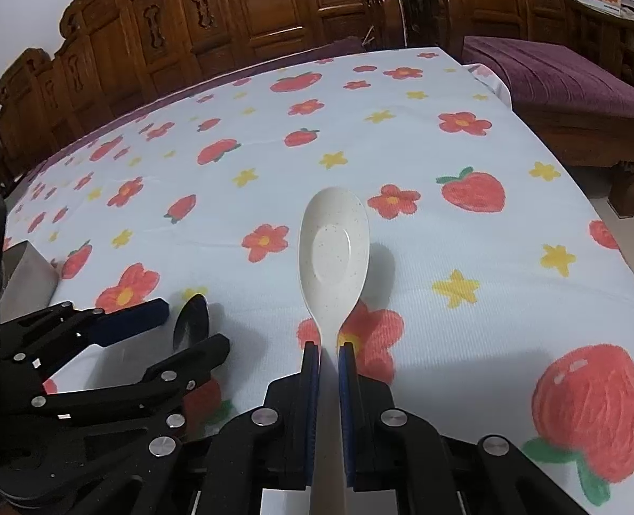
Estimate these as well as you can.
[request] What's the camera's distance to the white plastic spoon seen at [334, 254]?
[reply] 0.144 metres
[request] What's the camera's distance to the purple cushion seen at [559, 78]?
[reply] 0.518 metres
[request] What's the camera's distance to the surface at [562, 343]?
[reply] 0.132 metres
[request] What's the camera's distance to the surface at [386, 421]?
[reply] 0.075 metres
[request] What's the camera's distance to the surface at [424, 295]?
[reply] 0.173 metres
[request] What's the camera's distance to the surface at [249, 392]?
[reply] 0.158 metres
